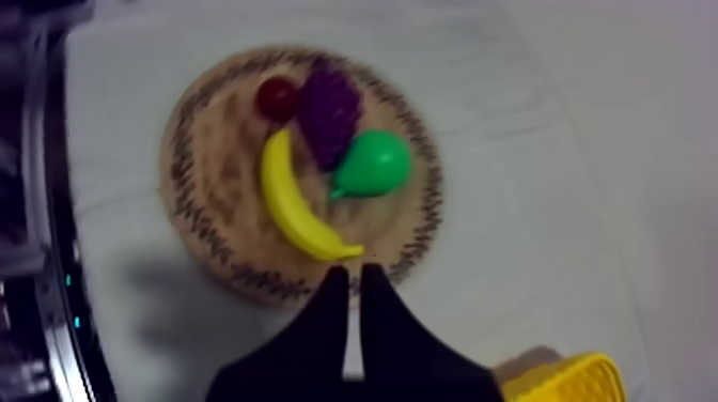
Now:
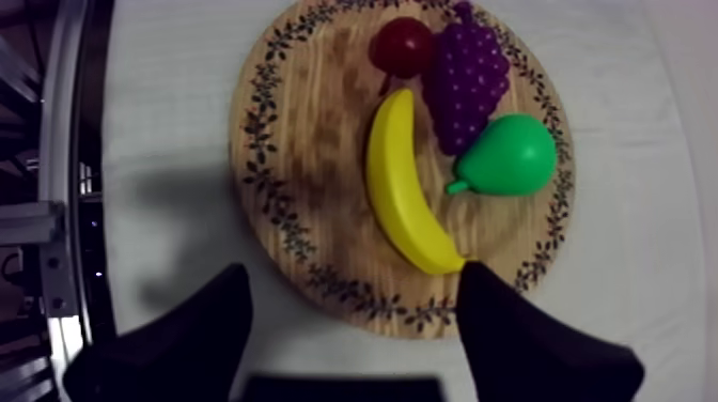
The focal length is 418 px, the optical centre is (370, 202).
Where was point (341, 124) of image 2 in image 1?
[240, 162]
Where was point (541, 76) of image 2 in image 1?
[402, 97]
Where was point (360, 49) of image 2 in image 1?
[248, 105]
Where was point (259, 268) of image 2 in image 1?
[196, 274]
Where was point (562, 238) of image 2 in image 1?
[440, 221]
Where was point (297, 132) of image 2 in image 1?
[209, 172]
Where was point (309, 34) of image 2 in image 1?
[209, 100]
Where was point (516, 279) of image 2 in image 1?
[400, 259]
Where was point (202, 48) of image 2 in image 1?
[135, 122]
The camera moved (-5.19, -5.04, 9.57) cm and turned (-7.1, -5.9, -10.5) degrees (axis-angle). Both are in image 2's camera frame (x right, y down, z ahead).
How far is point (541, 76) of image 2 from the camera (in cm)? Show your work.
Same point in image 1: (402, 97)
Lens distortion: too large to triangulate
Estimated depth ≈ 36.2 cm
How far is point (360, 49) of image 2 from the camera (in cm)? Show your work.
Same point in image 1: (248, 105)
Lens distortion: too large to triangulate
Estimated depth ≈ 31.8 cm
